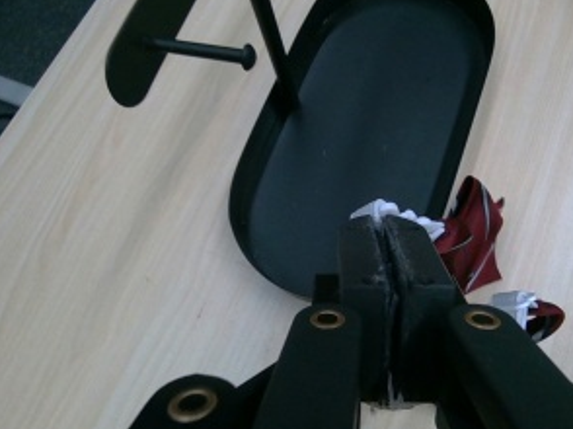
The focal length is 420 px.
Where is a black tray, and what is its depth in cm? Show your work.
Location: (390, 53)
Opposite edges: (266, 102), (457, 166)
Size in pixels = sqrt((457 - 266)**2 + (166 - 102)**2) = 201 px
Actual size ~ 15.6 cm
Distance from the camera = focal length * actual size / size in pixels = 420 * 15.6 / 201 = 32.6 cm
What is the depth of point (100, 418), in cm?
29.5
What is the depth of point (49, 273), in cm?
33.4
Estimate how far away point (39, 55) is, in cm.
126.8
